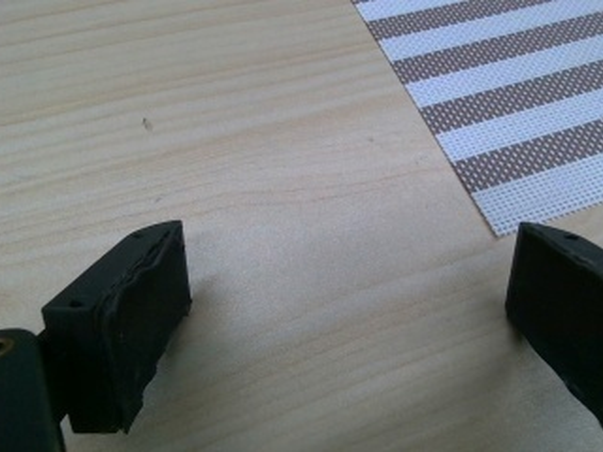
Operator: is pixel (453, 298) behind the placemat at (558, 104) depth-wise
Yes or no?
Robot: no
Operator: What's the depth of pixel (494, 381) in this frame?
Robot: 9.2 cm.
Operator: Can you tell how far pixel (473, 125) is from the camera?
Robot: Approximately 12.7 cm.
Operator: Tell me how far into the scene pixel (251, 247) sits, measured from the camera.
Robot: About 11.0 cm from the camera.
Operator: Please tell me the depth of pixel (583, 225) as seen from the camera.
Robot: Its depth is about 11.0 cm.
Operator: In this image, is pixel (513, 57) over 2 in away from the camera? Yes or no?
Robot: yes
